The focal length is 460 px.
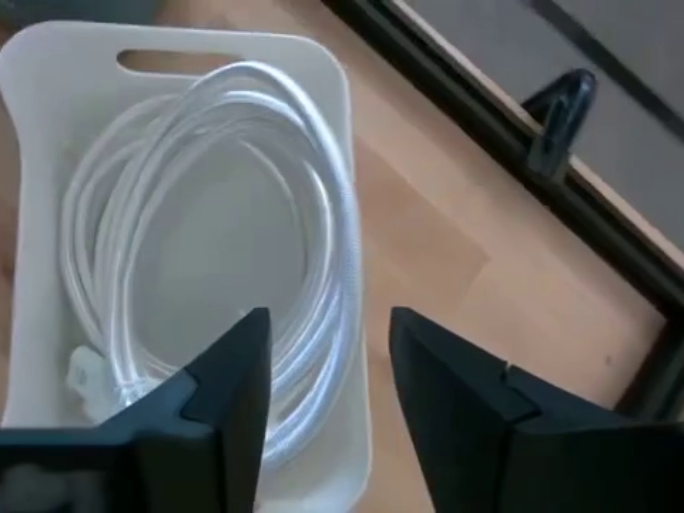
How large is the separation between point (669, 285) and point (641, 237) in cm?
3.5

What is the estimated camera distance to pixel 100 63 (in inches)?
7.48

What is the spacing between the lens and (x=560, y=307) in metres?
0.301

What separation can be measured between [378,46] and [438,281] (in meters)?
0.153

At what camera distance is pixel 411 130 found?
0.971 ft

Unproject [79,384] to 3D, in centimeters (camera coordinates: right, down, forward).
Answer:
(-11.7, 5.7, 19.6)

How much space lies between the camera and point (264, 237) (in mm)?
229

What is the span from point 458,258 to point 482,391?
22.3 cm

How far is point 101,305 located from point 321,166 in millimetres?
116

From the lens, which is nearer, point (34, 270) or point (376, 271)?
point (34, 270)

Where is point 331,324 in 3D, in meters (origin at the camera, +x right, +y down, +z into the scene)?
(-0.005, 0.026, 0.182)

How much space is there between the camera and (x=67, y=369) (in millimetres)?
205

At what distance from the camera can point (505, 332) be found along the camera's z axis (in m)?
0.289

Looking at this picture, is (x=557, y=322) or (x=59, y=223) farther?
(x=557, y=322)

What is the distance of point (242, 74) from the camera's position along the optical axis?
187 mm

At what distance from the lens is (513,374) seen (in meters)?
0.077

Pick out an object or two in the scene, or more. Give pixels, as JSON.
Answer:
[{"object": "white cable coil", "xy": [207, 242]}]
